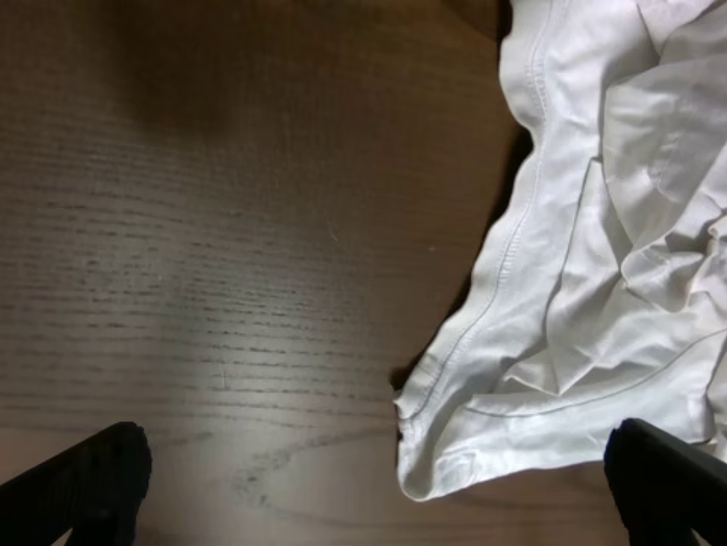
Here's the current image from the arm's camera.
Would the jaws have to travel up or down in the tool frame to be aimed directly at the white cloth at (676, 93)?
up

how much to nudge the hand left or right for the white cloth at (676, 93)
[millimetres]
115 mm to the right

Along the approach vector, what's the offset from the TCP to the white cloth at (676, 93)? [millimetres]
130 mm

